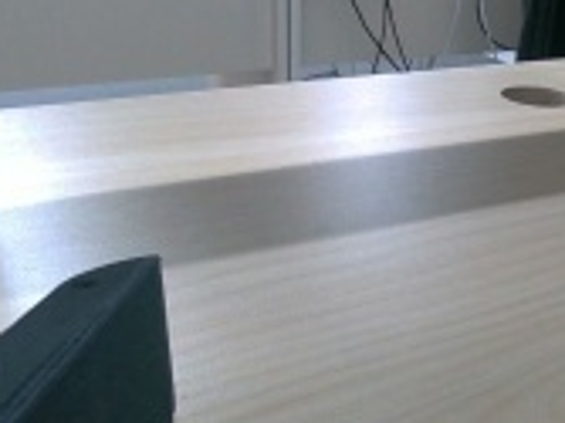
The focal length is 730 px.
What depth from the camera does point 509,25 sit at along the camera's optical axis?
1830 mm

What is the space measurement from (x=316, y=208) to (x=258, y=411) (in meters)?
0.14

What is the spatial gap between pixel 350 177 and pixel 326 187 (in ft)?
0.06

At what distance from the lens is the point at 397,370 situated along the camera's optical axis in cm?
22.5

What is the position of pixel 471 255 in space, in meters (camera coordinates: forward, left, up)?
(0.294, -0.078, -0.018)

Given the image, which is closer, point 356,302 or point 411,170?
point 356,302

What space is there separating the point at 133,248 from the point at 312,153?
13.2cm

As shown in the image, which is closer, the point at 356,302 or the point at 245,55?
the point at 356,302

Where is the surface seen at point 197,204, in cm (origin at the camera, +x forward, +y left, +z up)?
(33.9, 3.6, 0.3)

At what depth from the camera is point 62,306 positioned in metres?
0.09

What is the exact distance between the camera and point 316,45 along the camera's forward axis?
1.65 metres

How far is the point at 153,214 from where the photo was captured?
1.086 feet

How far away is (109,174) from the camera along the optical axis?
14.61 inches

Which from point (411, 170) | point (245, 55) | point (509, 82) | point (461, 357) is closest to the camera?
point (461, 357)

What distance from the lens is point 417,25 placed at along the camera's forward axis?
5.673ft

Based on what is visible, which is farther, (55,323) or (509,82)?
(509,82)

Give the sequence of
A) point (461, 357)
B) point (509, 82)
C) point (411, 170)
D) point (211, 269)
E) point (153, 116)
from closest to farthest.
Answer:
1. point (461, 357)
2. point (211, 269)
3. point (411, 170)
4. point (153, 116)
5. point (509, 82)

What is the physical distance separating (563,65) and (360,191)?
0.34 m

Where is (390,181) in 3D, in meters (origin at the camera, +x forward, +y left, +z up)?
(0.368, -0.056, 0.015)

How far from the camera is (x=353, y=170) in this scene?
1.239 ft

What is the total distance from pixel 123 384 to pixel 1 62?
1406mm

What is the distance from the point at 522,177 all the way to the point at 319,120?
0.14 m

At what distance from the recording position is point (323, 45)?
5.421 ft
